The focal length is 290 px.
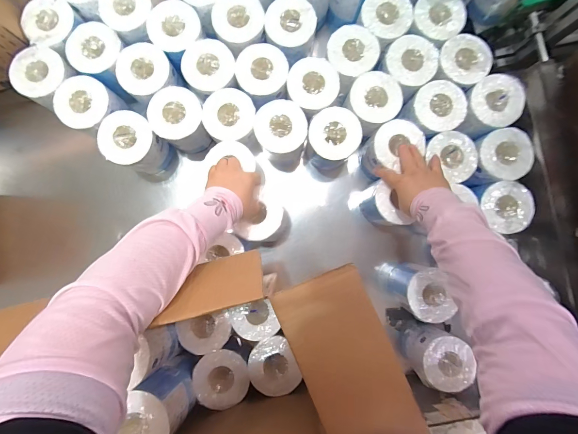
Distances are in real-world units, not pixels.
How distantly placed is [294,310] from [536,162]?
55.5 cm

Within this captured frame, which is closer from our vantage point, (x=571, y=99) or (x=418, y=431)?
(x=418, y=431)

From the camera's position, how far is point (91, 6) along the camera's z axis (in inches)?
22.56

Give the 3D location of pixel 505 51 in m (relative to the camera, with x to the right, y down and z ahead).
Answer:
(0.482, -0.368, 0.647)

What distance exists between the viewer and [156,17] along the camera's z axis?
0.553m

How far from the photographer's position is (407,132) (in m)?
0.555

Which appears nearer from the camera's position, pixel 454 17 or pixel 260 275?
pixel 260 275

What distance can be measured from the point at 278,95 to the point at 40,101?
45.8 cm

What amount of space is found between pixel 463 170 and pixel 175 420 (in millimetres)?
638

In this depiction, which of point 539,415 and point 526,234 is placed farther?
point 526,234

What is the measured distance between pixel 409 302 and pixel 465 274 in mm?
203

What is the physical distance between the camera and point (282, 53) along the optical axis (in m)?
0.548

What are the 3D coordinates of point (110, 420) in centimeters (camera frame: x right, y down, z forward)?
(-13.2, 15.0, 21.4)

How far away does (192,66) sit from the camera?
0.551m

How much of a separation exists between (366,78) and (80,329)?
1.853ft

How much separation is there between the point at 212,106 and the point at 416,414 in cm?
55.2

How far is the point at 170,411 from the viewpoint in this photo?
0.417 m

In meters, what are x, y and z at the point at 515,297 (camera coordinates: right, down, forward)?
(0.226, 0.081, 0.291)

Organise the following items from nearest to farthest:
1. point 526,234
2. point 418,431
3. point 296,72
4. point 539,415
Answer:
point 539,415 < point 418,431 < point 296,72 < point 526,234

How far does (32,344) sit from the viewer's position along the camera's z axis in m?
0.221

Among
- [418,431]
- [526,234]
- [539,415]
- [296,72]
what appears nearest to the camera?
[539,415]

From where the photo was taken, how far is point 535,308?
0.276m

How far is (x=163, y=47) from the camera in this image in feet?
1.810
